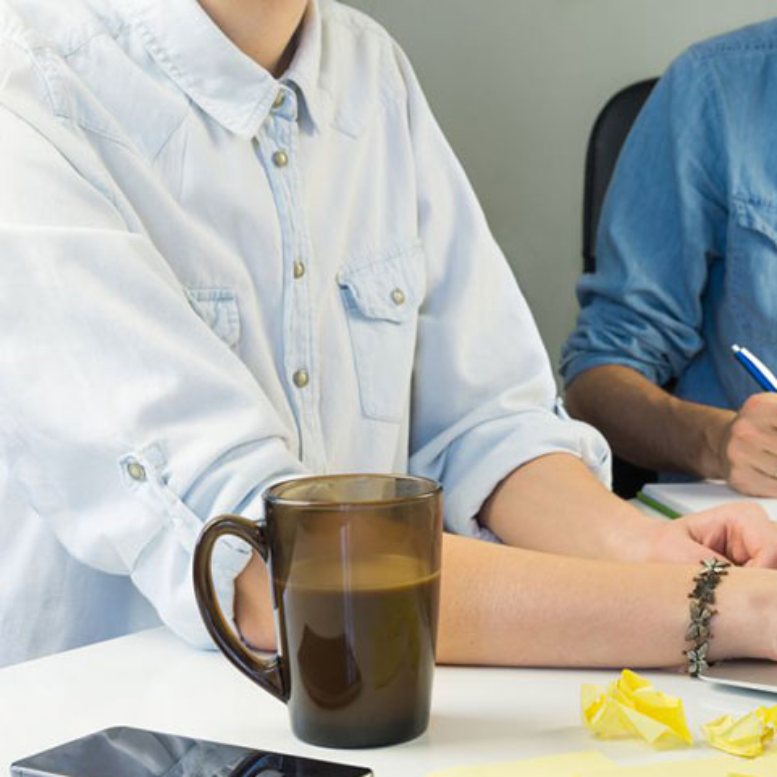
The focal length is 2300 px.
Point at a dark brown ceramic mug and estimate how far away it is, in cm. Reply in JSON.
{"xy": [341, 604], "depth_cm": 90.1}
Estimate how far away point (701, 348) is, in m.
1.947
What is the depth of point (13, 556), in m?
1.170
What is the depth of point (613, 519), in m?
1.214
